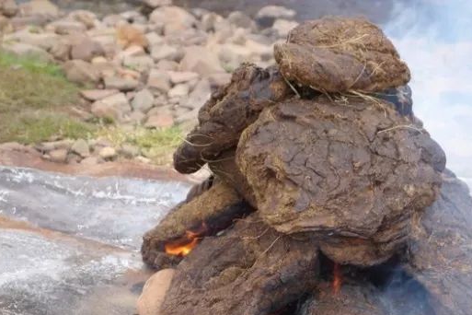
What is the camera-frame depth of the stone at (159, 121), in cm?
967.2
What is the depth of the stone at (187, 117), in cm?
984.4
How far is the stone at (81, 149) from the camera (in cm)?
803.1
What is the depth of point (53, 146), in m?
8.016
